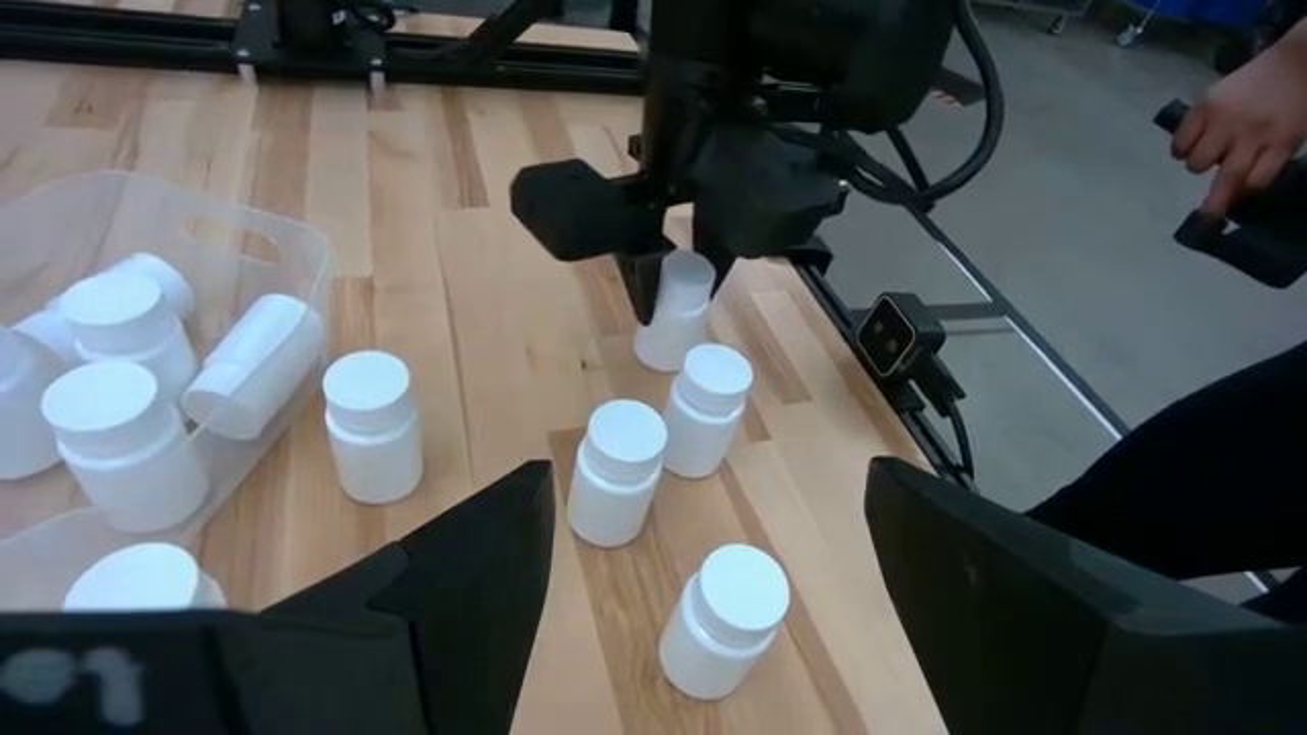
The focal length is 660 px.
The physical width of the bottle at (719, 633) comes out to 3.7 cm.
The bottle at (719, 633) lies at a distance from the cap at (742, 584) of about 2.0 cm.
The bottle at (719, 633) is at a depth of 24.8 cm.
